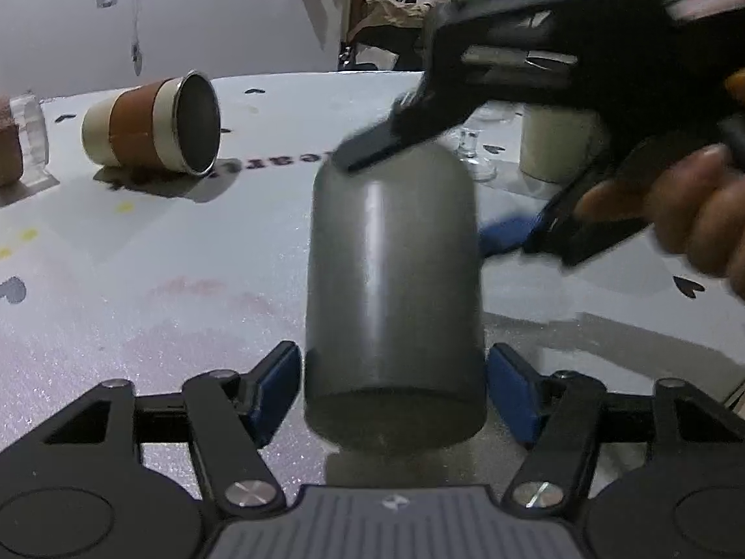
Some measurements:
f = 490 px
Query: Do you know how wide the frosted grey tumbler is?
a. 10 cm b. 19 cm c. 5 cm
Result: c
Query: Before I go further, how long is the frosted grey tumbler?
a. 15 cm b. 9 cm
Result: b
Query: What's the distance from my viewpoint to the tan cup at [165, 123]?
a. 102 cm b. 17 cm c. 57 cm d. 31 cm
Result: d
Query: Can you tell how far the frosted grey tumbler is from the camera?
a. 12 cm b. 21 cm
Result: a
